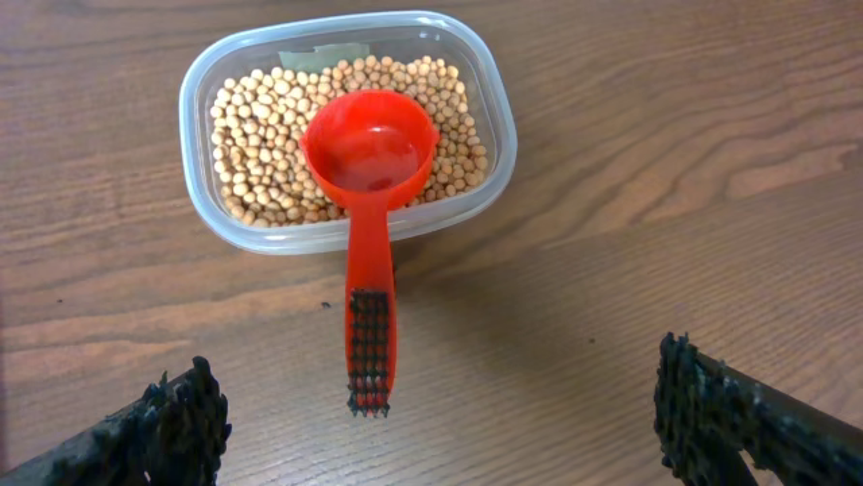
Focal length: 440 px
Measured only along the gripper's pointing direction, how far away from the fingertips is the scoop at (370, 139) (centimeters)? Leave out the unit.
16.9

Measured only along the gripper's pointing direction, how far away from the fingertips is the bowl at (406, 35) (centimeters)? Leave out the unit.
19.1

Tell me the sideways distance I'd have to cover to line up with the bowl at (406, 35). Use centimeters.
left: 1.3

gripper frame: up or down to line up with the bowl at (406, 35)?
up

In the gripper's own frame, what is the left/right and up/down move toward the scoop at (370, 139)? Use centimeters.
left: 3.2, up: 2.2

